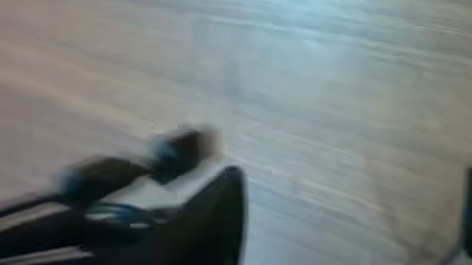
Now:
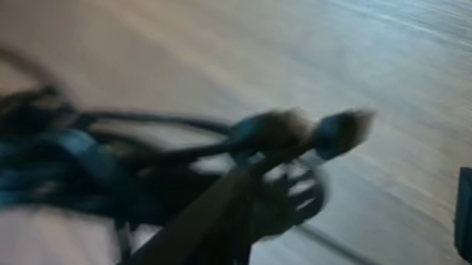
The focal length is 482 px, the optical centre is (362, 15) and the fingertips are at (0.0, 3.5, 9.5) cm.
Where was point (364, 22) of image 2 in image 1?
[248, 35]
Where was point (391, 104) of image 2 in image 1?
[286, 111]
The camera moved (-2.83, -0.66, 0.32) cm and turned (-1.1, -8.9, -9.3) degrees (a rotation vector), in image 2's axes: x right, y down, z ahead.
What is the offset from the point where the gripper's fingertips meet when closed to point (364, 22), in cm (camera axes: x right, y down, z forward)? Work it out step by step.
Same point in image 1: (248, 35)
Lens distortion: small
Without the rotation = (248, 35) rotated by (1.1, 8.9, 9.3) degrees = (324, 13)
Parallax in x = 324 - 364 = -40 px
Pixels from centre = 324 - 362 = -38 px
Depth = (focal length * move right - pixels from centre * move ahead) / parallax = (482 * (-2.83) - (-38) * 0.32) / (-40) = (-1364.06 - (-12.16)) / (-40) = -1351.9 / (-40) = 33.8 cm
Right of the camera = (x - centre x) * depth / focal length = (364 - 362) * 33.8 / 482 = 0.1 cm
Down from the camera = (y - centre y) * depth / focal length = (22 - 15) * 33.8 / 482 = 0.5 cm
Offset = (right, down, depth) - fingertips = (0.1, 0.5, 33.8) - (0.0, 3.5, 9.5) = (0.1, -3.0, 24.3) cm
If I closed now, would that point be between the fingertips? no
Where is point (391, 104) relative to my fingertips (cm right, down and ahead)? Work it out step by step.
Same point in image 1: (286, 111)
Lens distortion: small
Without the rotation = (286, 111) rotated by (1.1, 8.9, 9.3) degrees = (348, 93)
Parallax in x = 348 - 391 = -43 px
Pixels from centre = 348 - 362 = -14 px
Depth = (focal length * move right - pixels from centre * move ahead) / parallax = (482 * (-2.83) - (-14) * 0.32) / (-43) = (-1364.06 - (-4.48)) / (-43) = -1359.58 / (-43) = 31.6 cm
Right of the camera = (x - centre x) * depth / focal length = (391 - 362) * 31.6 / 482 = 1.9 cm
Down from the camera = (y - centre y) * depth / focal length = (104 - 15) * 31.6 / 482 = 5.8 cm
Offset = (right, down, depth) - fingertips = (1.9, 5.8, 31.6) - (0.0, 3.5, 9.5) = (1.9, 2.3, 22.1) cm
If I closed now, would that point be between the fingertips? no
